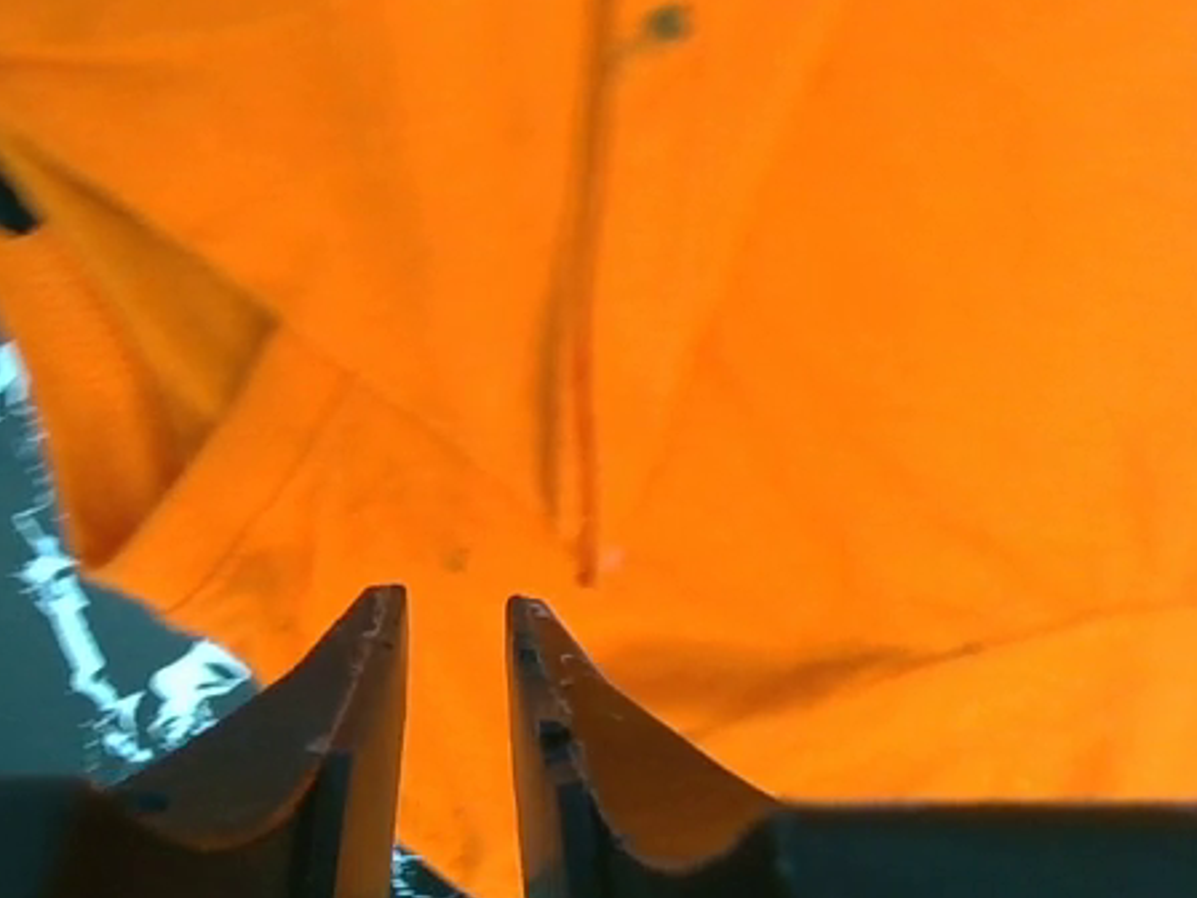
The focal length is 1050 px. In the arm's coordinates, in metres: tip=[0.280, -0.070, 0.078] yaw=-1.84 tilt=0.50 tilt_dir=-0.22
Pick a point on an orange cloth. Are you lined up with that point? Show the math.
Orange cloth: pixel (765, 249)
Spot straight below the gripper: (468, 464)
Offset right in the picture ≈ 0.055 m
Offset up in the picture ≈ 0.043 m
Picture right, in the arm's axes = (cos(yaw), sin(yaw)) = (cos(-1.84), sin(-1.84)) = (-0.266, -0.964)
Picture up, in the arm's axes = (-sin(yaw), cos(yaw)) = (0.964, -0.266)
Move = offset right × picture right + offset up × picture up = 0.055 × (-0.266, -0.964) + 0.043 × (0.964, -0.266) = (0.027, -0.064) m
Goal = tip + move = (0.280, -0.070) + (0.027, -0.064) = (0.307, -0.134) m
Distance to move = √(0.027² + (-0.064)²) = 0.069 m
Lined up (within 0.02 m)? 0.069 ≥ 0.02, so no
